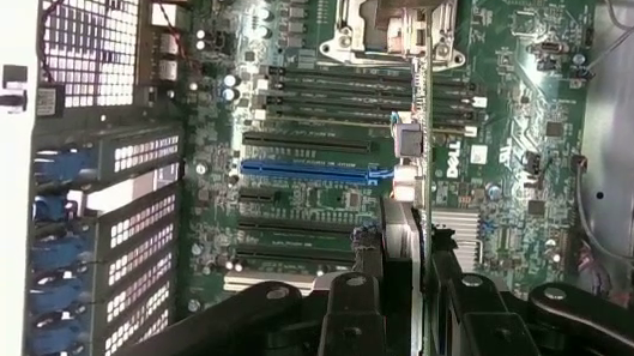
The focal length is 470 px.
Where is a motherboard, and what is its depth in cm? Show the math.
Location: (296, 91)
Edges: (169, 89), (583, 118)
Size in pixels = √((583 - 169)² + (118 - 89)²) = 415 px
True size ≈ 29.5 cm
Distance = focal length × true size / size in pixels = 470 × 29.5 / 415 = 33.4 cm
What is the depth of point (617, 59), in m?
0.351
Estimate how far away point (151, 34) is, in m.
0.309
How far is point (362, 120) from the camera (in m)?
0.335
